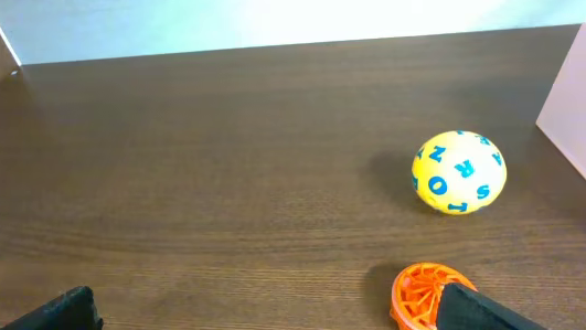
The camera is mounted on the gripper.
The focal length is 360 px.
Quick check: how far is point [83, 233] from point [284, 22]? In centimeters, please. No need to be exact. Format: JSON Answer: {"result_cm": 43}
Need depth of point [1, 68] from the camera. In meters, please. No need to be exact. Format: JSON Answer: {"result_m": 0.60}
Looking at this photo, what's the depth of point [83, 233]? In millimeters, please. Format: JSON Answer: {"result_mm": 309}
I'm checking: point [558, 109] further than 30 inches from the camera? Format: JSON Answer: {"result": false}
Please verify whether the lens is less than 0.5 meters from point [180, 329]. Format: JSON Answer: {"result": true}
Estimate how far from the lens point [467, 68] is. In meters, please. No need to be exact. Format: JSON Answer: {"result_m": 0.48}
